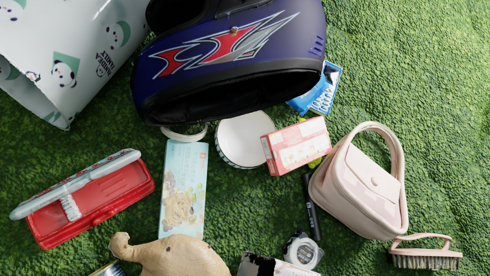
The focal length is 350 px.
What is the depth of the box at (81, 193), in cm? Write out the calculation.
Edges: (11, 219), (140, 151)
Actual size across the view ≈ 23.0 cm
Size in pixels = sqrt((140 - 11)^2 + (219 - 151)^2) = 146 px
Depth = focal length * actual size / size in pixels = 350 * 23.0 / 146 = 55.1 cm
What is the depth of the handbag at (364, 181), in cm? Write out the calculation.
Edges: (366, 121), (366, 238)
Actual size across the view ≈ 23.8 cm
Size in pixels = 238 - 121 = 117 px
Depth = focal length * actual size / size in pixels = 350 * 23.8 / 117 = 71.2 cm
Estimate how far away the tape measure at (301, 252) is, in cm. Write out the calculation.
Edges: (287, 241), (317, 264)
Actual size across the view ≈ 7.2 cm
Size in pixels = sqrt((317 - 287)^2 + (264 - 241)^2) = 38 px
Depth = focal length * actual size / size in pixels = 350 * 7.2 / 38 = 66.3 cm
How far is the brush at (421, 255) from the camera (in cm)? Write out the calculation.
Edges: (388, 249), (462, 253)
Actual size across the view ≈ 15.0 cm
Size in pixels = sqrt((462 - 388)^2 + (253 - 249)^2) = 74 px
Depth = focal length * actual size / size in pixels = 350 * 15.0 / 74 = 70.9 cm
